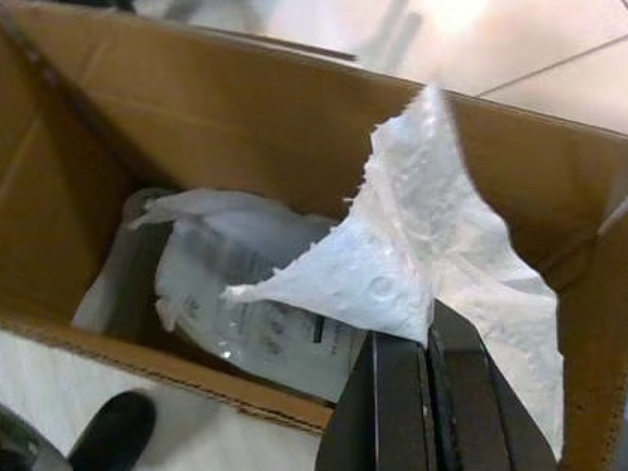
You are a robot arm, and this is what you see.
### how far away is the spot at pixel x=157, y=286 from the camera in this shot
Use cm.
roughly 55.7 cm

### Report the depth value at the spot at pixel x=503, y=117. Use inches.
roughly 13.4 in

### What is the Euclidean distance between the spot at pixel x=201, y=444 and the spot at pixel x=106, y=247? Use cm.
roughly 25.2 cm

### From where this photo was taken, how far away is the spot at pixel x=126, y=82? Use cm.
roughly 45.2 cm

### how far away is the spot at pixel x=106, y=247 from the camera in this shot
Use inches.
roughly 24.9 in

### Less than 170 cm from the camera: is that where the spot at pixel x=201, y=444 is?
yes

